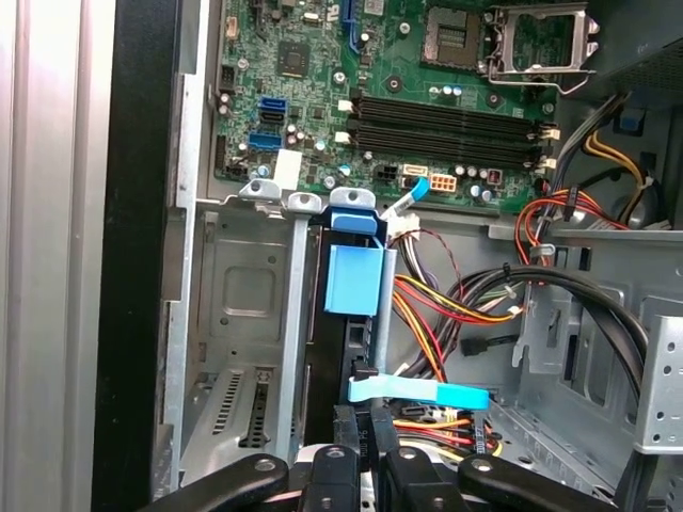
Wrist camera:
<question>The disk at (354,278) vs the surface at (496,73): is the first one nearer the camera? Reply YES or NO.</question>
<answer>YES.</answer>
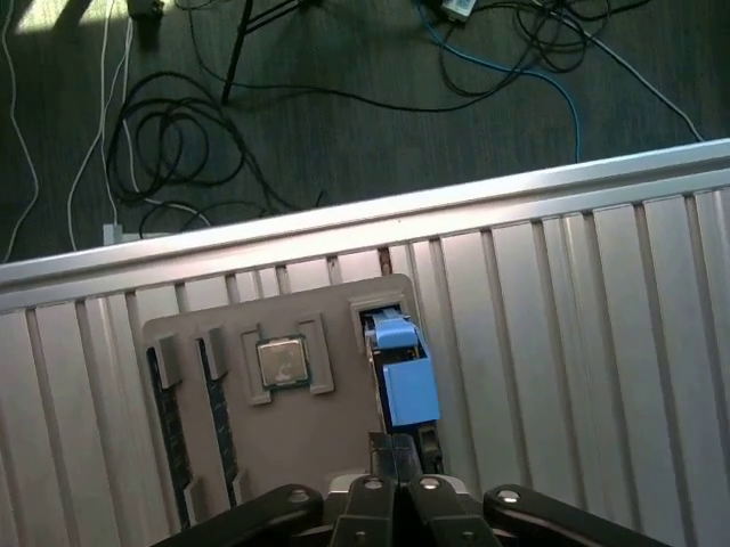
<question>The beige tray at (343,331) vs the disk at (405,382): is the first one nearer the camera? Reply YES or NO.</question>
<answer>NO.</answer>
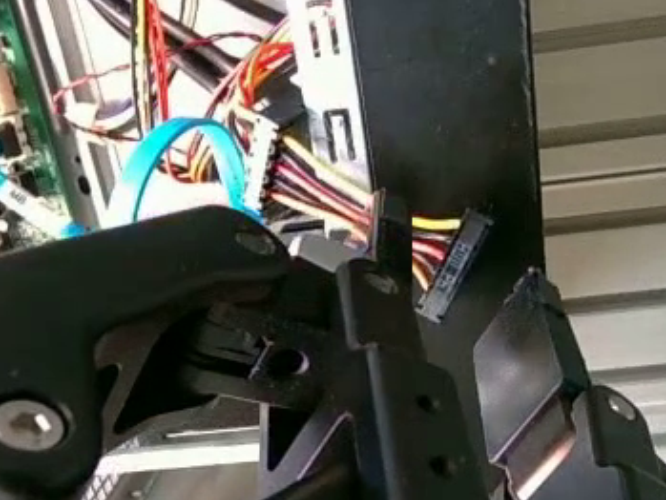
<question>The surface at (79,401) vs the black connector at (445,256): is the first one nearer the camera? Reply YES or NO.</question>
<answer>YES.</answer>
